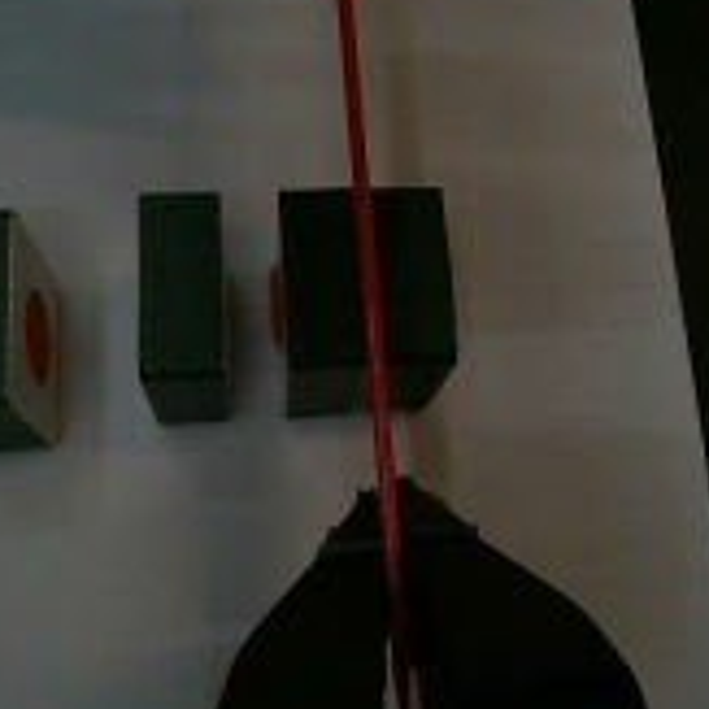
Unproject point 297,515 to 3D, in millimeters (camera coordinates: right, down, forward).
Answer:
(-15, 33, 180)

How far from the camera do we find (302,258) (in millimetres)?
158

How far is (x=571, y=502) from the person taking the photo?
188 mm

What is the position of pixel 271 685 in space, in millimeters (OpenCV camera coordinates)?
(-10, 29, 78)

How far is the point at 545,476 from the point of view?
190mm

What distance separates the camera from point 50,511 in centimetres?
17.5

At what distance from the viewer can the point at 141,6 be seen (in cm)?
21.4

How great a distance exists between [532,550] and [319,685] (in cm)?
12.0

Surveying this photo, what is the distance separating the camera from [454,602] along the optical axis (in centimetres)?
9.2

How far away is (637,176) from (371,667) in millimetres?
177

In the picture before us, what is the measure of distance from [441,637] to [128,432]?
0.387 feet

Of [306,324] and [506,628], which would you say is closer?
[506,628]

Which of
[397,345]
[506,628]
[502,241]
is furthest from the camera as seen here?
[502,241]

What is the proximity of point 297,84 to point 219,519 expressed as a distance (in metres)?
0.103

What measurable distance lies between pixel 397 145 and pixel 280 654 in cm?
15.1

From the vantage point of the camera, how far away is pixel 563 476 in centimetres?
19.0

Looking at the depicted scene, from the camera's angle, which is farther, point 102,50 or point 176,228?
point 102,50

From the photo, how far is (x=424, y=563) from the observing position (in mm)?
104

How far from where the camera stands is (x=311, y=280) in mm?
157

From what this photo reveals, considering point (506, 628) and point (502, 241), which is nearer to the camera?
point (506, 628)

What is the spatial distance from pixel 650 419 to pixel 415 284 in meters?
0.088

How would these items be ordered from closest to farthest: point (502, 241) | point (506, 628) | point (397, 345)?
point (506, 628), point (397, 345), point (502, 241)

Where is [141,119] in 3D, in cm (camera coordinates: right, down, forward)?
(-6.3, -5.2, 20.5)
